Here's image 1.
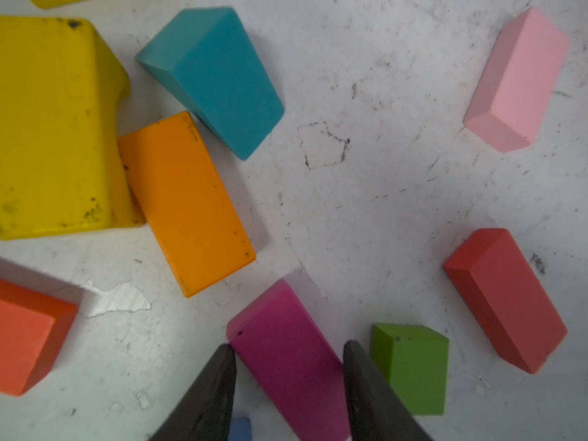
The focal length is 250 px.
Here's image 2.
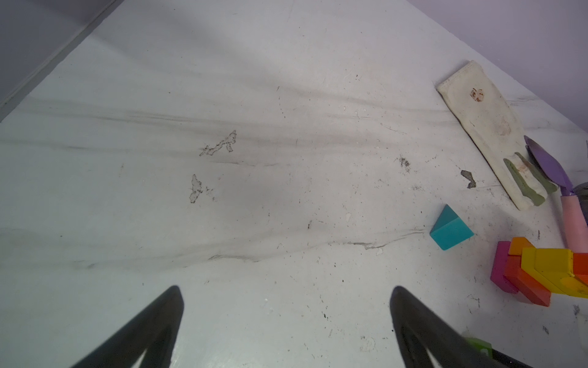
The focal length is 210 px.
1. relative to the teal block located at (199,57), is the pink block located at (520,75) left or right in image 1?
right
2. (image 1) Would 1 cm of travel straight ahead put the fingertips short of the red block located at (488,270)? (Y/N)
Y
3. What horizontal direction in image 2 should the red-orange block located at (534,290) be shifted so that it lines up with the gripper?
left
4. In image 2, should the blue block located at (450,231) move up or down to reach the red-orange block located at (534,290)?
down
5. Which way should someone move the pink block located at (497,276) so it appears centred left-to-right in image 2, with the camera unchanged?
left
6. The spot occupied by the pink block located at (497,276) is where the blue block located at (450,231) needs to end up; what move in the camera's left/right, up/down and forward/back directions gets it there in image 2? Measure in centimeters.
7.6 to the right, then 6.1 down, then 1.4 forward
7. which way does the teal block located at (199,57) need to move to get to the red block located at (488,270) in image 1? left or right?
right
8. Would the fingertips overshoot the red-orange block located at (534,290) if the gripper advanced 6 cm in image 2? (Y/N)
N
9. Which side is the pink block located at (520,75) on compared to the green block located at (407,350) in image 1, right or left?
right
